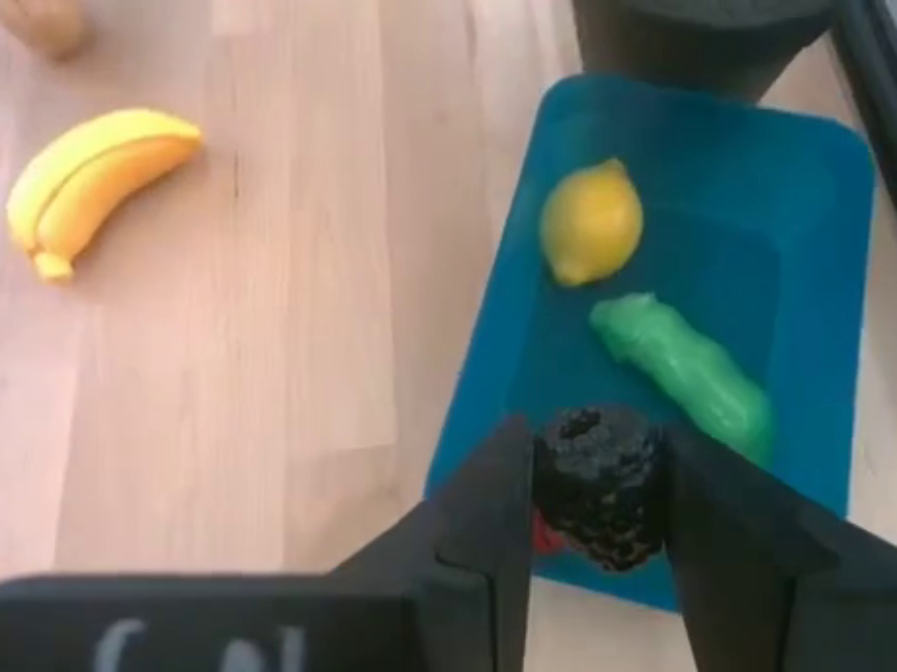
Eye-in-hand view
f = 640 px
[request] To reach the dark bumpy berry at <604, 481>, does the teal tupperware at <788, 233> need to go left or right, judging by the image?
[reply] Left.
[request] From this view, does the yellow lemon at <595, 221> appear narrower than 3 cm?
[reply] Nope.
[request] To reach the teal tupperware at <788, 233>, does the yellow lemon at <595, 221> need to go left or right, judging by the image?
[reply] Right.
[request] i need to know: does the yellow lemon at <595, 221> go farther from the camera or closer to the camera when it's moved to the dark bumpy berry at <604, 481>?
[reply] Closer.
